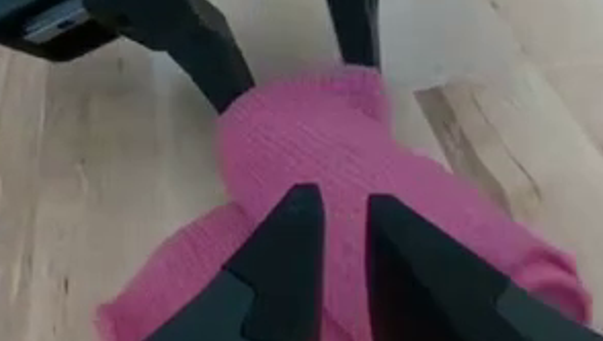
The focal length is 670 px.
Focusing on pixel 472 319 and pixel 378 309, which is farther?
pixel 378 309

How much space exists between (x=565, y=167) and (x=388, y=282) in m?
0.13

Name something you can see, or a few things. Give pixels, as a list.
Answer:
- bandage [343,169]

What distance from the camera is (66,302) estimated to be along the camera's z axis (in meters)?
0.20

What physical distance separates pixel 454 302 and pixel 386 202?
3.1cm

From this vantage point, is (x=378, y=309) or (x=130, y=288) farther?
(x=130, y=288)

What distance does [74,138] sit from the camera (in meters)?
0.24

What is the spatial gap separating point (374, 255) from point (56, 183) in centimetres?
16.1

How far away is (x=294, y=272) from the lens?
76 millimetres

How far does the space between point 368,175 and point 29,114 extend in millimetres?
153

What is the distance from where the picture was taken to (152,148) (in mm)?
231

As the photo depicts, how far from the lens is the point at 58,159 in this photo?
0.770 feet

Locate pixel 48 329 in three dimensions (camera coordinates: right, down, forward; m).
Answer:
(-0.073, 0.045, 0.193)

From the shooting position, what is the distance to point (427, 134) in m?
0.22

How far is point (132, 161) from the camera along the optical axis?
229 millimetres

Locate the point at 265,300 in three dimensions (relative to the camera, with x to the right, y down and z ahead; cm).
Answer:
(-0.4, 1.3, 6.9)

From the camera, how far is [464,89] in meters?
0.23

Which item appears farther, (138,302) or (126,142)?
(126,142)
